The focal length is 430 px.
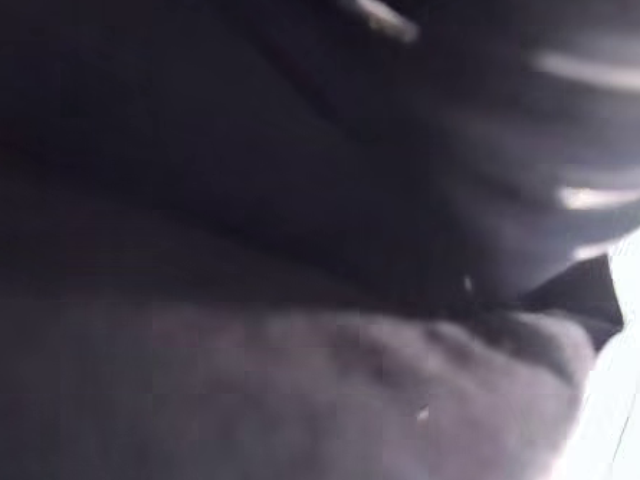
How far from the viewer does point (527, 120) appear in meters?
0.062

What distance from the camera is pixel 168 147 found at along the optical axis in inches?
2.61

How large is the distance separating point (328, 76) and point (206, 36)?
0.058 feet

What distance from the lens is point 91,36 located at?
0.064 m

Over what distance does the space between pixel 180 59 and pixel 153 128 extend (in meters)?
0.010

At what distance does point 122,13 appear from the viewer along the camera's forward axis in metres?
0.064

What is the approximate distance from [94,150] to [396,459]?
0.210 feet

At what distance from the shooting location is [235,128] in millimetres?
68

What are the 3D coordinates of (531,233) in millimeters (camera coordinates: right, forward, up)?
(37, 74, 1)

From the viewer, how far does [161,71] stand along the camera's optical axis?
66 millimetres

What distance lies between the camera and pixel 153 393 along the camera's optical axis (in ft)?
0.191

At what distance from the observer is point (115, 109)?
6.5cm

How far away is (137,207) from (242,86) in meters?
0.023

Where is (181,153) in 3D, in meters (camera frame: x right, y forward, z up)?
(-0.020, 0.067, 0.012)

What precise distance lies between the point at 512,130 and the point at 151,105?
5.2 centimetres

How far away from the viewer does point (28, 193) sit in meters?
0.062

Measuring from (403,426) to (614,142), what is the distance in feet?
0.174

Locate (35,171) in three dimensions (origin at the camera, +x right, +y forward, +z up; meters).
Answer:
(-0.038, 0.063, 0.009)
